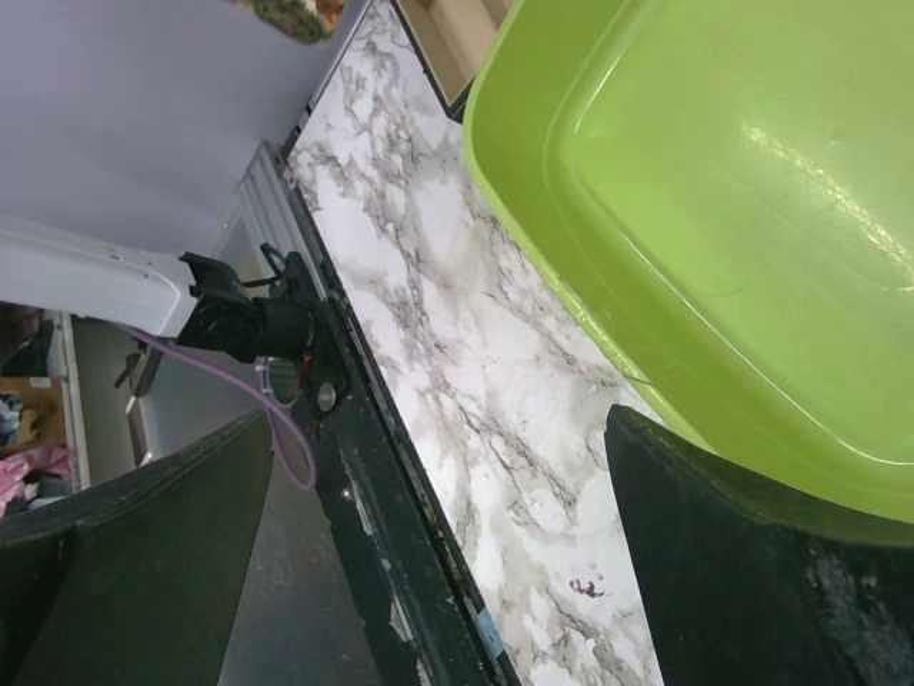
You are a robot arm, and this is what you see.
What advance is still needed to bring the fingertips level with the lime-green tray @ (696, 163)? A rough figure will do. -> Roughly 21 cm
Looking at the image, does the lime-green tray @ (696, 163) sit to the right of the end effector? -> Yes
